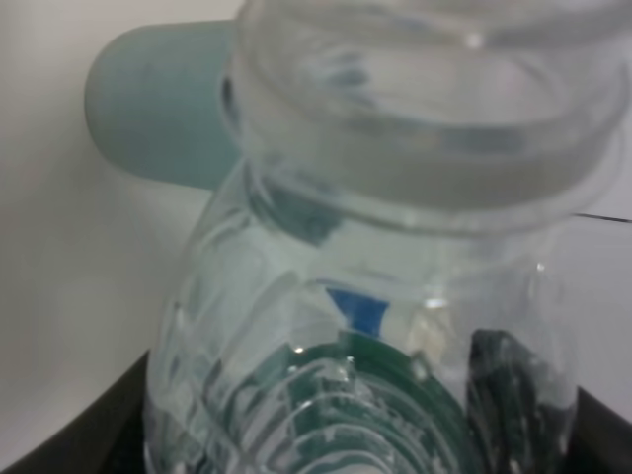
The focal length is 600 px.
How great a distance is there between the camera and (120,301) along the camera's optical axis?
0.838ft

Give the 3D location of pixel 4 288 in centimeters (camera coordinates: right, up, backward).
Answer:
(-11.5, -1.9, -22.2)

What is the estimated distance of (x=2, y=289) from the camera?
0.221 meters

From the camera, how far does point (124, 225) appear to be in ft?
0.825

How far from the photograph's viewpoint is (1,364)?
22.5 cm

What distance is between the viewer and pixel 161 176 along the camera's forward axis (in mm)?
246

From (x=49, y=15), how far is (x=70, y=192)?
6.4cm

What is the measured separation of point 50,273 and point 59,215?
2.2 centimetres

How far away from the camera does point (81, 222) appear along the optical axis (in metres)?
0.238

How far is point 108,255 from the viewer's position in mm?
248

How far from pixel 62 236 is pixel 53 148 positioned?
34mm

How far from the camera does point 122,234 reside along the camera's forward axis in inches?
9.90

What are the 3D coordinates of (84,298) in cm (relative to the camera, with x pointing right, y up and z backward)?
(-9.4, -2.5, -24.4)

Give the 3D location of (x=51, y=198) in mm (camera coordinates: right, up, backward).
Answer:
(-100, 14, -228)

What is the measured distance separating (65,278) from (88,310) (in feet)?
0.055

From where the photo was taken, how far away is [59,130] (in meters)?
0.226
